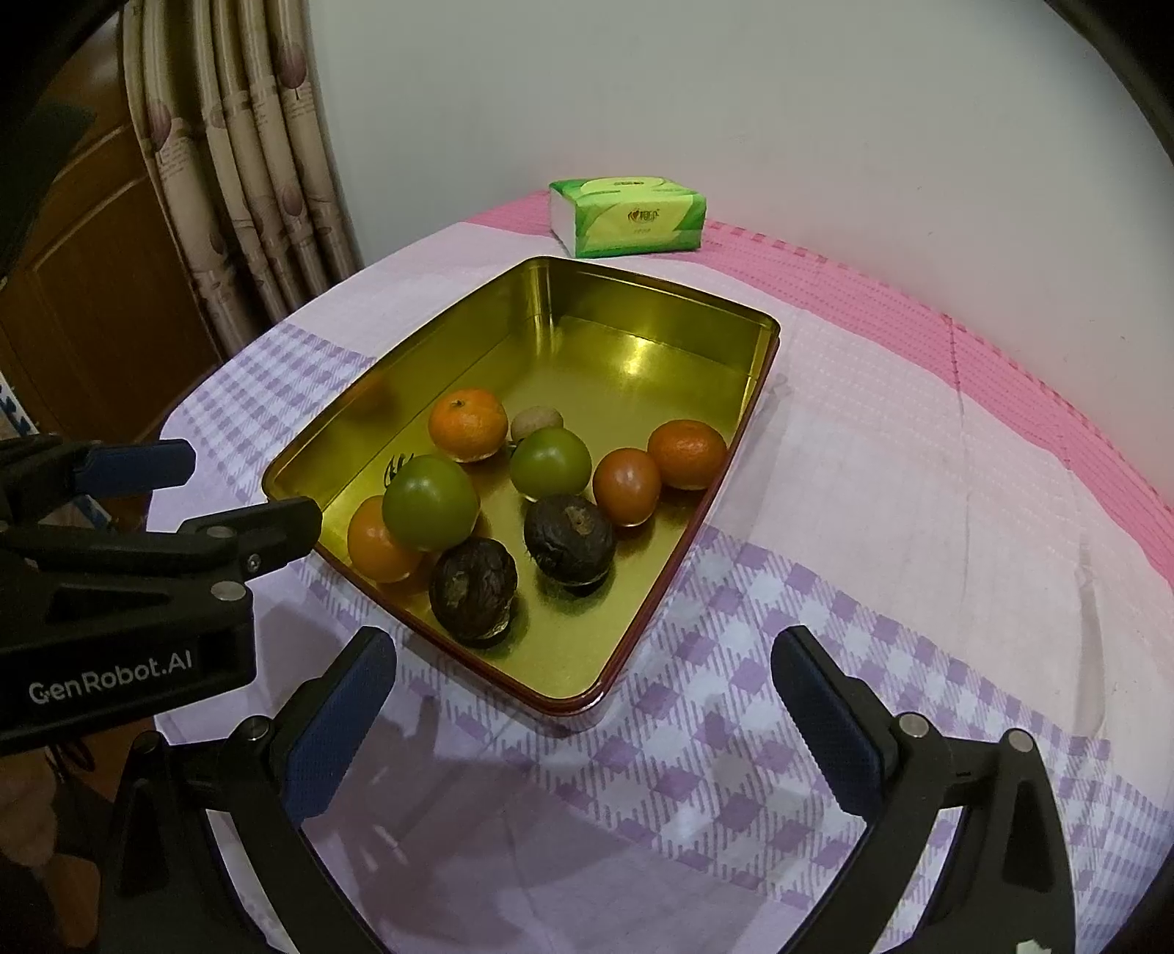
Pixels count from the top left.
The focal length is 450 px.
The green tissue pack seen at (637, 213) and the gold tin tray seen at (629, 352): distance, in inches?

7

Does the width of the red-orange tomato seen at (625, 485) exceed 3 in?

No

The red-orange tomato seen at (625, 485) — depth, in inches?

7

